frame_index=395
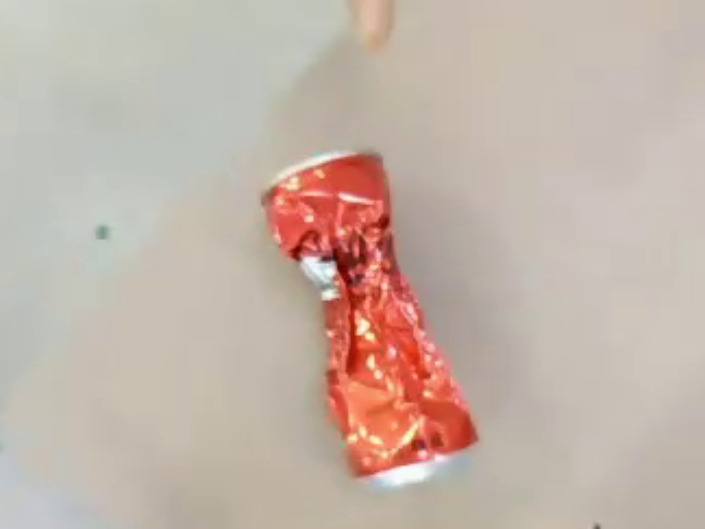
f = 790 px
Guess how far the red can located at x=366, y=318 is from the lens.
About 29.7 cm.
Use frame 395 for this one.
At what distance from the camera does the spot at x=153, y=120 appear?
About 130.2 cm.
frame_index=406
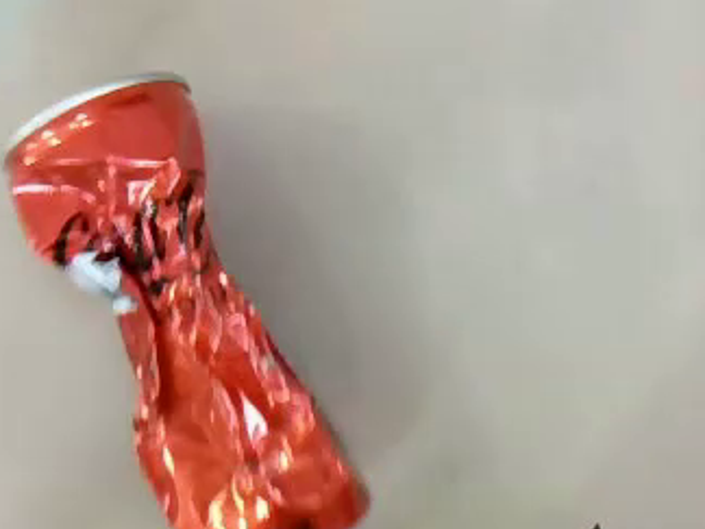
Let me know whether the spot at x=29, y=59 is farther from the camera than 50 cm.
No.
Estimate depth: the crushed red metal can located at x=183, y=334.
About 18.6 cm.
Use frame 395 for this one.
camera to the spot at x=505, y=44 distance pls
About 34.1 cm.
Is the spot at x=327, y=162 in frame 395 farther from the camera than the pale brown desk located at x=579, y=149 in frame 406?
Yes.
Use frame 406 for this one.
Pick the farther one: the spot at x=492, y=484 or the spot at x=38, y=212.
The spot at x=492, y=484.
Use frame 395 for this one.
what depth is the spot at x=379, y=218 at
About 29.3 cm.
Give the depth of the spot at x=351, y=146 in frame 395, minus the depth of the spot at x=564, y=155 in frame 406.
12.4 cm.
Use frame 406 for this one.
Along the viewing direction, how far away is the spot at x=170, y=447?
About 18.8 cm.
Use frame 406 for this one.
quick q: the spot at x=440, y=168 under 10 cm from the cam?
No.
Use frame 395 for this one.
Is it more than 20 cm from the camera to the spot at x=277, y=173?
Yes.
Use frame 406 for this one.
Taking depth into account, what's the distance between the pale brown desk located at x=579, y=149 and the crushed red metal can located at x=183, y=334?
About 12.2 cm.
